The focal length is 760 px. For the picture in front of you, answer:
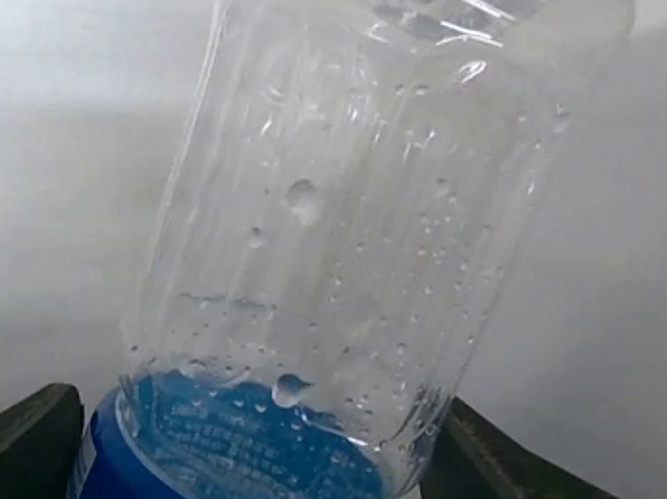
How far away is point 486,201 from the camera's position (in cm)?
28.1

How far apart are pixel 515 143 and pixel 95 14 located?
0.502ft

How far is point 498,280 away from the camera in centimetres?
30.1

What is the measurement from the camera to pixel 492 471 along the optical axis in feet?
0.326

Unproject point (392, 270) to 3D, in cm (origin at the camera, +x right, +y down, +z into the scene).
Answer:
(1.9, 0.7, 25.5)

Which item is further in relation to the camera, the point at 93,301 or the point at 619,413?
the point at 619,413

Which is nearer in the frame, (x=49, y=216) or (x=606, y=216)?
(x=49, y=216)

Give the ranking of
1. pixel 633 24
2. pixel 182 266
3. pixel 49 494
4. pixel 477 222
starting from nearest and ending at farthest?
1. pixel 49 494
2. pixel 182 266
3. pixel 477 222
4. pixel 633 24

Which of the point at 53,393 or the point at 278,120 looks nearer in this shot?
the point at 53,393

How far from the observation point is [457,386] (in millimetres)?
301

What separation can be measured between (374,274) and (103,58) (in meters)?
0.107

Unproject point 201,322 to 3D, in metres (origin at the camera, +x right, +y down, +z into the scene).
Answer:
(-0.042, 0.023, 0.238)

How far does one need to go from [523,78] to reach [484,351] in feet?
0.344

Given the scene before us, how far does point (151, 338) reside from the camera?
23.6 centimetres

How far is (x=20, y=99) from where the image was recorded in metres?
0.207

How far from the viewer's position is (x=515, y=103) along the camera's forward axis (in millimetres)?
281

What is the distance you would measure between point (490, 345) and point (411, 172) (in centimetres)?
9.3

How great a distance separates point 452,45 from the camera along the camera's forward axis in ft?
0.857

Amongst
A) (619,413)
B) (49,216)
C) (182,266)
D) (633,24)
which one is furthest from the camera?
(619,413)

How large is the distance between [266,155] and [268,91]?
0.065 feet

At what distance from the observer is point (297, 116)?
240mm

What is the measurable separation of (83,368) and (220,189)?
70mm

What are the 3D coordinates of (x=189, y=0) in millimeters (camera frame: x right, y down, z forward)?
(-43, -73, 229)
